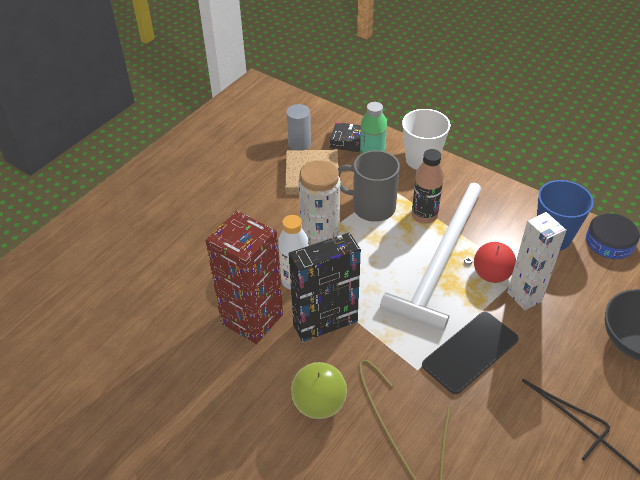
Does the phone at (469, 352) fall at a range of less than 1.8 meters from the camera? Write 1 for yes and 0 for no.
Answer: 1
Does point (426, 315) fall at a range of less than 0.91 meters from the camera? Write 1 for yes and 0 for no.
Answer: 0
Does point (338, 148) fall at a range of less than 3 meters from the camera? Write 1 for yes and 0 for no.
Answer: 1
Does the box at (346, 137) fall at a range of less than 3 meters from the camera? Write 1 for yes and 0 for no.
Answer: 1
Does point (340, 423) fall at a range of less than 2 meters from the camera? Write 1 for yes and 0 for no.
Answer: 1
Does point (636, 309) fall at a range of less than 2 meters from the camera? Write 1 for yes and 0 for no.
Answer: 1
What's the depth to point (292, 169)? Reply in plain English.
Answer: 1.43 meters or so.
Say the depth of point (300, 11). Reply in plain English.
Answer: Roughly 3.52 meters from the viewpoint.
